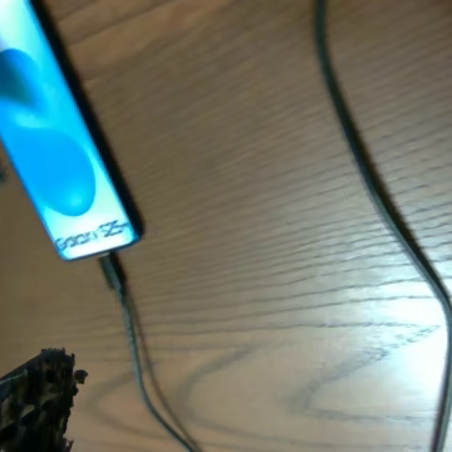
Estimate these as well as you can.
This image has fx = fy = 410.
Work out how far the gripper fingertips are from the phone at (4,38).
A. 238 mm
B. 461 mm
A
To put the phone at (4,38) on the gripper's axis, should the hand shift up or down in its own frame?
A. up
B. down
A
